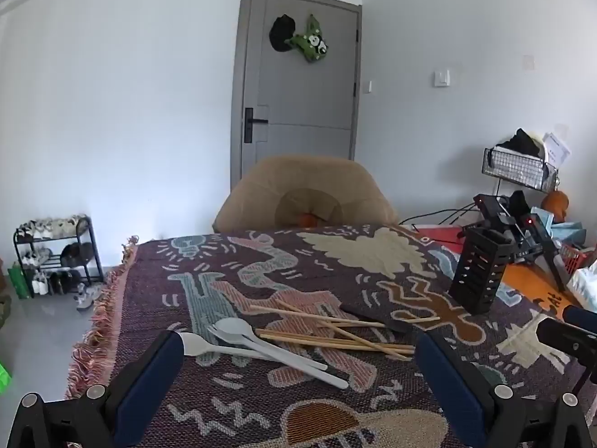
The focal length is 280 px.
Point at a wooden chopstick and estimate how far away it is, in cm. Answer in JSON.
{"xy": [324, 324], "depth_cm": 33.8}
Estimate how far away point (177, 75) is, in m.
1.299
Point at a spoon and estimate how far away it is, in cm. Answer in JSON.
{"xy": [232, 326], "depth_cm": 31.2}
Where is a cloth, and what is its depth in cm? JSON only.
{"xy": [244, 441], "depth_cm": 18.7}
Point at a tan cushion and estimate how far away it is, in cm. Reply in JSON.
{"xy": [285, 187], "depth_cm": 83.9}
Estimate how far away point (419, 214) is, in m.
1.301
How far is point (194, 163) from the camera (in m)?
1.564
